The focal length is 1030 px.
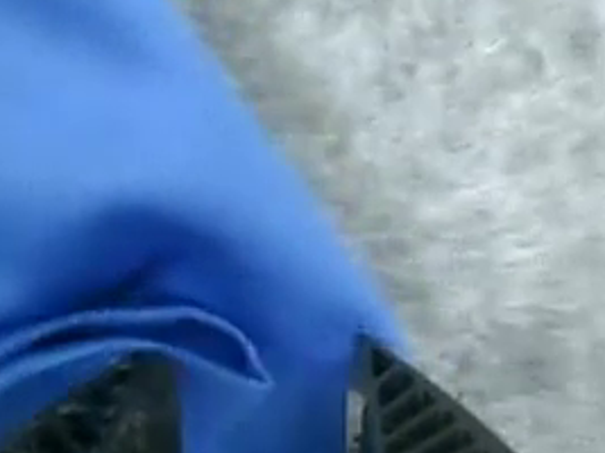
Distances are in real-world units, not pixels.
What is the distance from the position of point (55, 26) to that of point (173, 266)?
0.03 metres

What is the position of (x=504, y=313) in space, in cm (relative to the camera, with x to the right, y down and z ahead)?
(2.9, 1.2, 14.9)

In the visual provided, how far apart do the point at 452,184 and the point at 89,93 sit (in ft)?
0.17

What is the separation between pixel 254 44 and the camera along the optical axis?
0.432 feet

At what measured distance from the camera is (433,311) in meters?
0.15

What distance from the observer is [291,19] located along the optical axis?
0.13m

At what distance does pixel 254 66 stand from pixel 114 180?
0.079ft

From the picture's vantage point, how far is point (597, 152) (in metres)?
0.14

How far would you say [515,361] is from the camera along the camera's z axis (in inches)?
5.99

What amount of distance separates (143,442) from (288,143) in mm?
43

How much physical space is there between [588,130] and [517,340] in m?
0.03

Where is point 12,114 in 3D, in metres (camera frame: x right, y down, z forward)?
(-0.035, -0.014, 0.123)

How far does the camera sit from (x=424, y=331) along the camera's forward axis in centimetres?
15.0

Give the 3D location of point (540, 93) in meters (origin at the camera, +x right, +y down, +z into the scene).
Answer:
(0.031, -0.017, 0.136)

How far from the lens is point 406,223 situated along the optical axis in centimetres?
14.3

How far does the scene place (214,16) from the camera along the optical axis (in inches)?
5.10

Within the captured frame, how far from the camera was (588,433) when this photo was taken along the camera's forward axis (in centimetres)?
15.6
